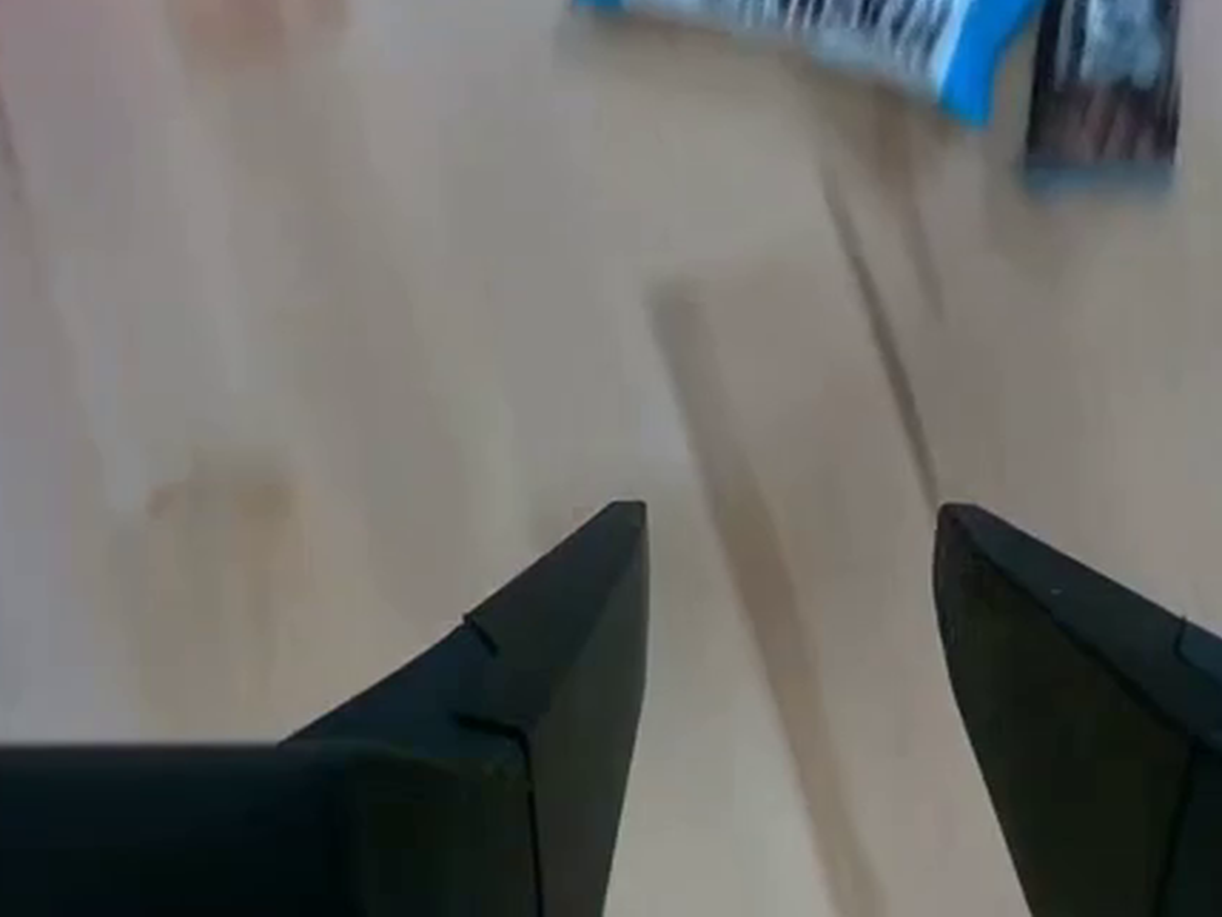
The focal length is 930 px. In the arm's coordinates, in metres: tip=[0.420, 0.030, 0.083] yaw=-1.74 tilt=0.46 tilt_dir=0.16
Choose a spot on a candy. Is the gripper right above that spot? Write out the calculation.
Candy: at (907, 4)
Spot straight below the gripper: (842, 518)
Offset right in the picture ≈ 0.013 m
Offset up in the picture ≈ 0.101 m
Picture right, in the arm's axes = (cos(yaw), sin(yaw)) = (cos(-1.74), sin(-1.74)) = (-0.168, -0.986)
Picture up, in the arm's axes = (-sin(yaw), cos(yaw)) = (0.986, -0.168)
Move = offset right · picture right + offset up · picture up = 0.013 · (-0.168, -0.986) + 0.101 · (0.986, -0.168) = (0.097, -0.030) m
Target = tip + move = (0.420, 0.030) + (0.097, -0.030) = (0.517, 0.000) m
Length of the move = √(0.097² + (-0.030)²) = 0.102 m
Lined up (within 0.02 m)? 0.102 ≥ 0.02, so no
